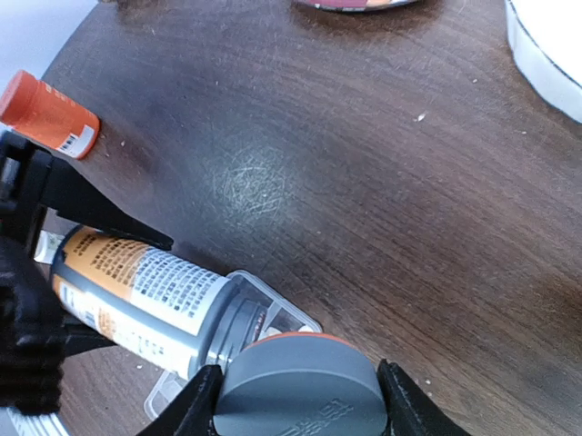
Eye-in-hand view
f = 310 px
Need the closer of pixel (364, 283) and pixel (362, 44) to the camera. Answer in a sentence.
Answer:
Pretty sure it's pixel (364, 283).
Let me know the depth of pixel (247, 178). Tell me briefly.
Answer:
Around 20.4 cm.
Give the depth of pixel (257, 31) relative to the camera. Tell me briefly.
Answer:
About 23.8 cm.
What's the distance to pixel (387, 146) from the camera position? Tell me briefly.
Answer:
Roughly 18.3 cm.
what is distance of pixel (38, 123) to the camera
Tell me briefly.
Answer:
About 20.1 cm from the camera.
